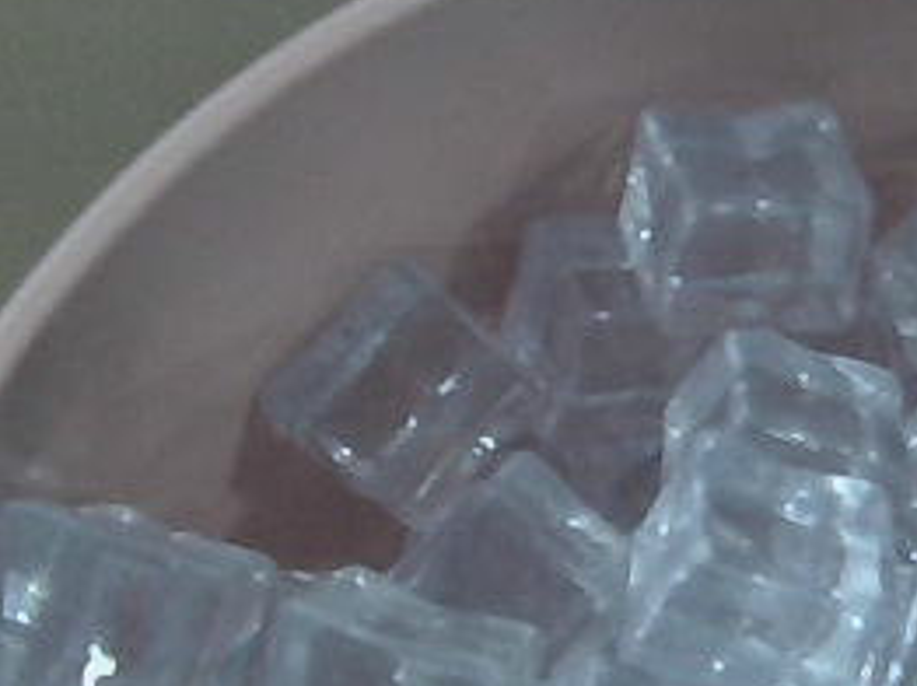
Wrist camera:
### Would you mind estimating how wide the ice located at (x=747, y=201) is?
roughly 30 millimeters

